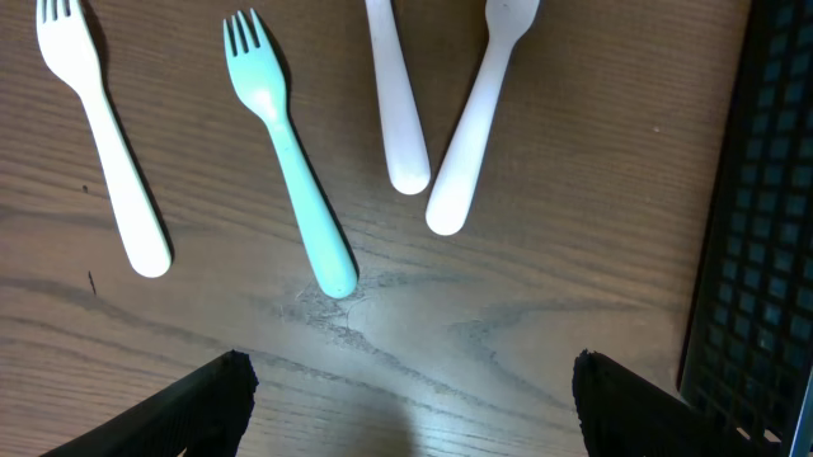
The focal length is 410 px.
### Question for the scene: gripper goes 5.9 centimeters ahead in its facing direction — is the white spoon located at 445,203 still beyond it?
yep

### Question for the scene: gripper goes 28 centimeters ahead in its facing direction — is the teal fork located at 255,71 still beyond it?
nope

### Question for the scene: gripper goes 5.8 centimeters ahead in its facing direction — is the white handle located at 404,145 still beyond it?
yep

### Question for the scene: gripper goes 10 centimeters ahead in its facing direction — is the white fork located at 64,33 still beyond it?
yep

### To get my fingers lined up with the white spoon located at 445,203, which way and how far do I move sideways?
0.8 inches to the right

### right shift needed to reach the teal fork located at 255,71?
nope

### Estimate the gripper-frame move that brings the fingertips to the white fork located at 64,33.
6.8 inches to the left, then 2.8 inches up, then 6.2 inches forward

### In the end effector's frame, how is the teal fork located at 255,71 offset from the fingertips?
3.0 inches to the left, then 2.1 inches up, then 5.9 inches forward

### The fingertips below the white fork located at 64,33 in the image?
yep

